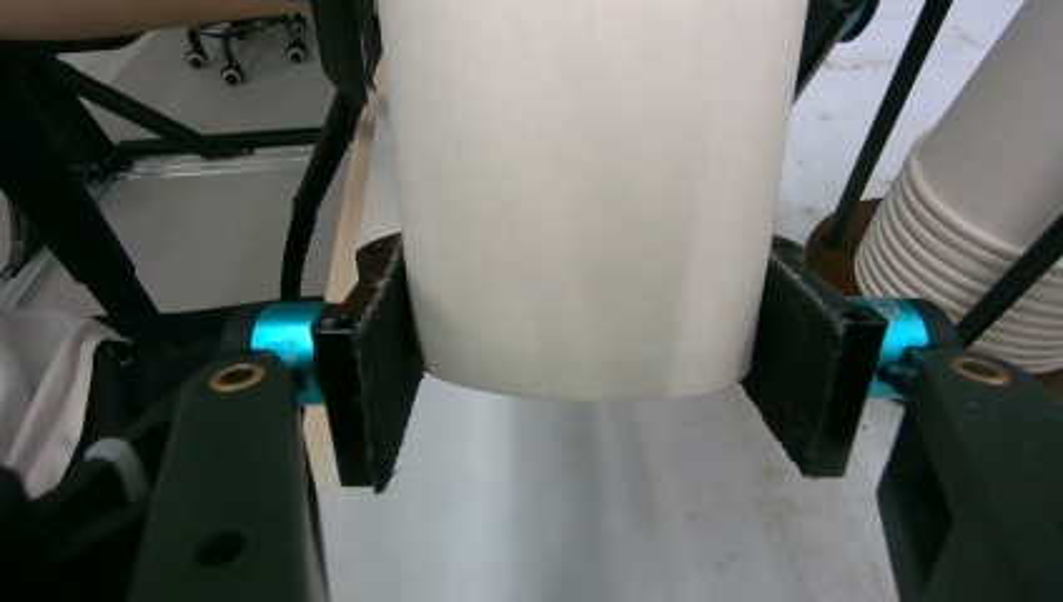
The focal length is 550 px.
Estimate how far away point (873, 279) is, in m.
0.196
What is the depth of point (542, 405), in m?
0.194
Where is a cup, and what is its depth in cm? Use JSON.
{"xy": [590, 189], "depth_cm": 7.0}
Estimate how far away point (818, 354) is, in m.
0.077
